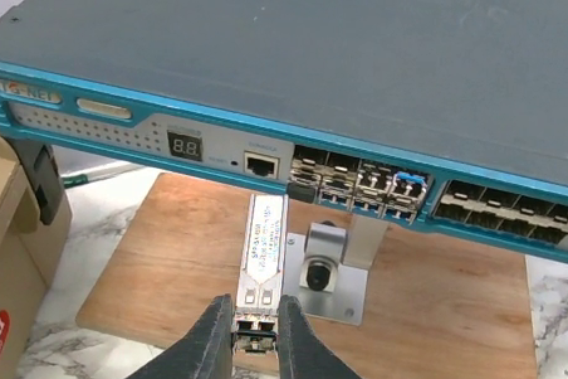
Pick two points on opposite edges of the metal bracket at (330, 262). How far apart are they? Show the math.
Physical size ≈ 9.1 cm
Endpoints: (319, 316), (338, 228)
Size in pixels = √((338 - 319)² + (316 - 228)²) = 90 px
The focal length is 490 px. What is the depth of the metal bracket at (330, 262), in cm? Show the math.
Distance from the camera = focal length × physical size / size in pixels = 490 × 9.1 / 90 = 49.5 cm
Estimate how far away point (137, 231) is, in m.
0.547
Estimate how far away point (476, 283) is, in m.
0.522
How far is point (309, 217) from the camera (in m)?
0.573
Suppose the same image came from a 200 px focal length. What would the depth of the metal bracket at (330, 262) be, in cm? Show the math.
Distance from the camera = focal length × physical size / size in pixels = 200 × 9.1 / 90 = 20.2 cm
